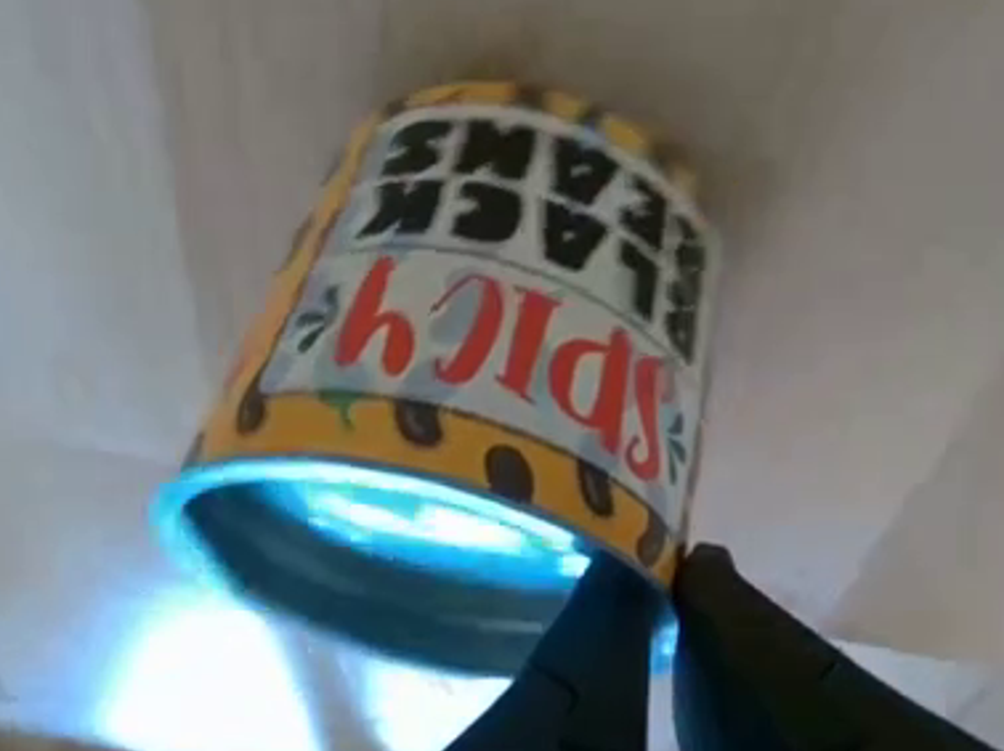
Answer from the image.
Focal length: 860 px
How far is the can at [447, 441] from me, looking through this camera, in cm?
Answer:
around 8.4cm
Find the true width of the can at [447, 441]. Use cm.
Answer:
around 5.6cm
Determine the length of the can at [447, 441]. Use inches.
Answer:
around 3.3in
